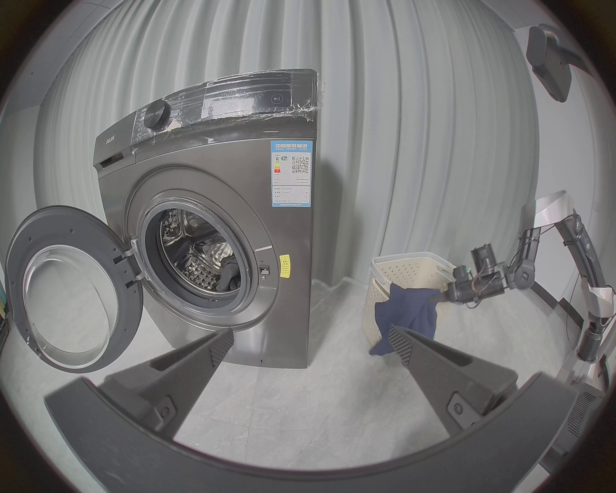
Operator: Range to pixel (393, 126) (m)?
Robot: Roughly 0.624 m from the viewpoint.
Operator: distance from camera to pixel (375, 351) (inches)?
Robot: Maybe 19.2 in.
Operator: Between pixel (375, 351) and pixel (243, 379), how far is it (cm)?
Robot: Roughly 48.8 cm in a straight line.
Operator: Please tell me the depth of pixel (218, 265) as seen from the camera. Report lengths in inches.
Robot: It's roughly 26.8 in from the lens.
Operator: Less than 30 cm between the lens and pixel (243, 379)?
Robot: nope
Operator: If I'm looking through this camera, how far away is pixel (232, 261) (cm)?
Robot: The depth is 54.0 cm.
